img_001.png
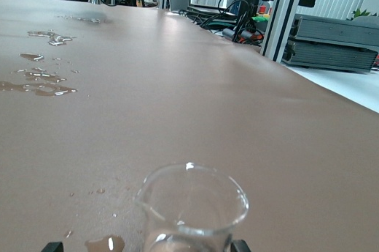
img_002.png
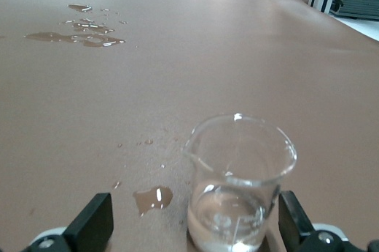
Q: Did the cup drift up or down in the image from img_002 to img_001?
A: down
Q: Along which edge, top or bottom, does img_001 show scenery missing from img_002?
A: top
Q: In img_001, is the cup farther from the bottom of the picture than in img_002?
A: no
